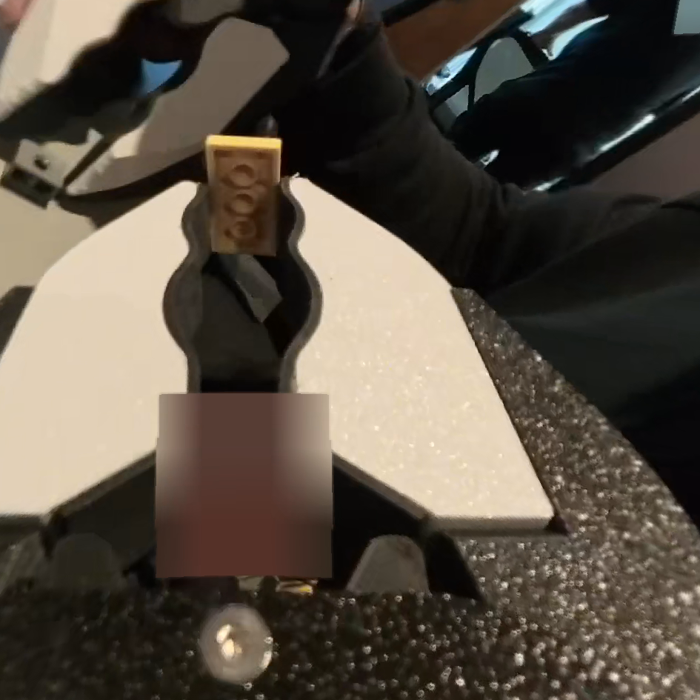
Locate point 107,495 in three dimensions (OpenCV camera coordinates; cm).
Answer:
(-2.7, 1.5, 6.5)

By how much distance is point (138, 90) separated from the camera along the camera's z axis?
0.775 feet

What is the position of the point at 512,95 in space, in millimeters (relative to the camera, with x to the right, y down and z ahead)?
(380, -636, 1446)

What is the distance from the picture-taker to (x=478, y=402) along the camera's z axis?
8.2 cm

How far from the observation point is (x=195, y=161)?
212 millimetres

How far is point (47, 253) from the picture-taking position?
0.543 feet

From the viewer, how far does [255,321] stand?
0.239 metres

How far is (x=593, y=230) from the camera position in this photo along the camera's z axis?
1.321 feet

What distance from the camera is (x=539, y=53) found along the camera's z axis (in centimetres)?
154.0

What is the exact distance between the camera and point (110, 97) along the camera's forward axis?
217mm

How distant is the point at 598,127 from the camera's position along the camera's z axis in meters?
1.368

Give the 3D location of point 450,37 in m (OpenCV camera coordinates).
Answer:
(0.245, -0.808, 1.456)
